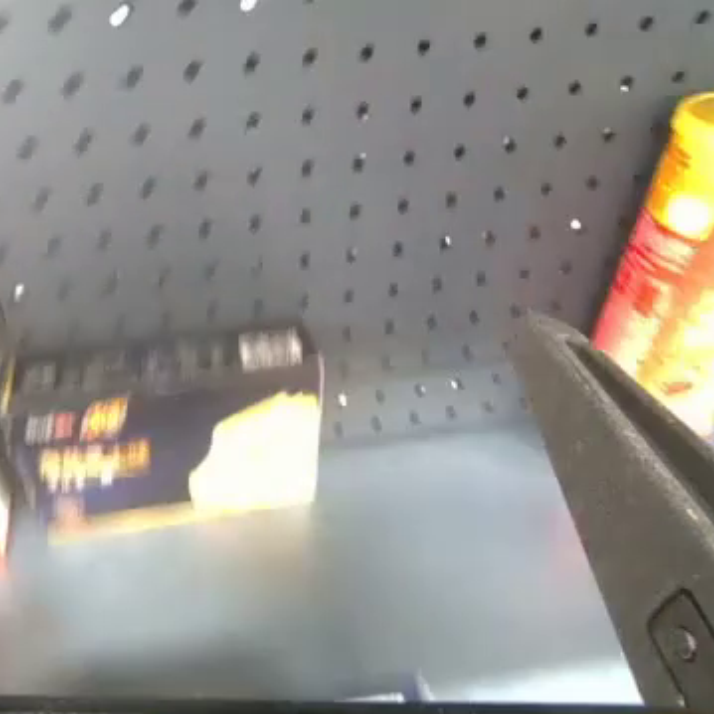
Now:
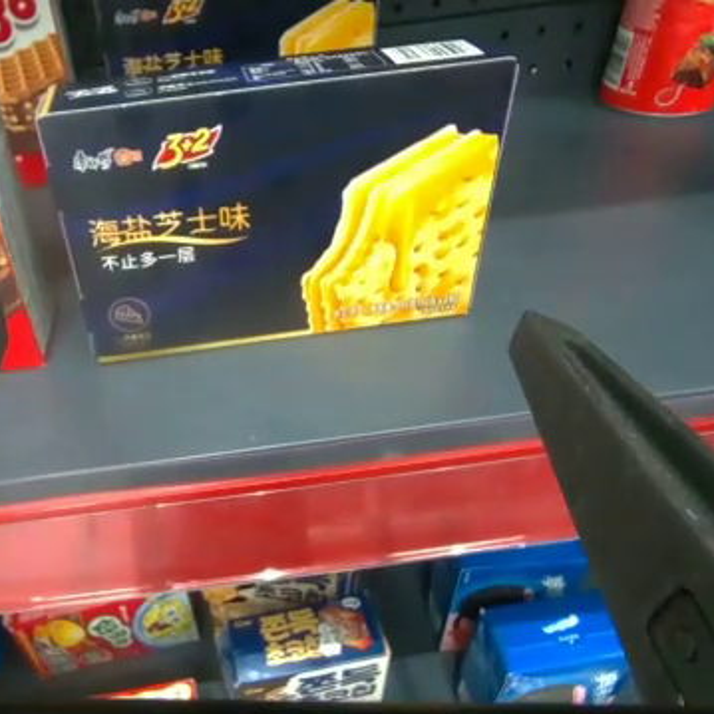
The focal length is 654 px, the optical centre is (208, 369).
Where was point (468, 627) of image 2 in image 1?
out of view
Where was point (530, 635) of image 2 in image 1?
out of view
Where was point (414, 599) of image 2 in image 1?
out of view
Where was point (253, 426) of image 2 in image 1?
out of view
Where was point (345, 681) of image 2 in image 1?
out of view
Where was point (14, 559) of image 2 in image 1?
out of view
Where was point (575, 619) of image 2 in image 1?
out of view
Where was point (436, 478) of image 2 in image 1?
out of view
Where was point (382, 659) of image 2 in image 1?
out of view
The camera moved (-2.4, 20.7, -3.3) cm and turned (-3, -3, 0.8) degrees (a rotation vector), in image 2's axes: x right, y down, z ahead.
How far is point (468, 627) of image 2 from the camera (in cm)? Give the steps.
Match in image 1: out of view, so can't triangulate
Depth ≈ 50.6 cm
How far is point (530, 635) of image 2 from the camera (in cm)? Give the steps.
Match in image 1: out of view, so can't triangulate
Depth ≈ 44.1 cm
